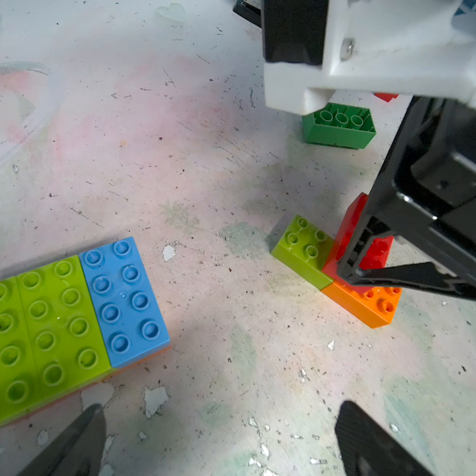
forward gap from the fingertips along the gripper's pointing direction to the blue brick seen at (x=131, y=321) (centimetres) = 5
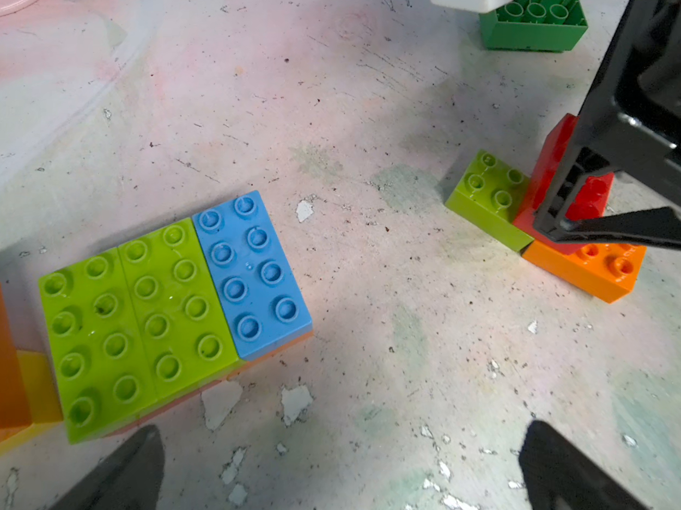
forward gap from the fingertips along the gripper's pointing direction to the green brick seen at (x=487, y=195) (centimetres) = 12
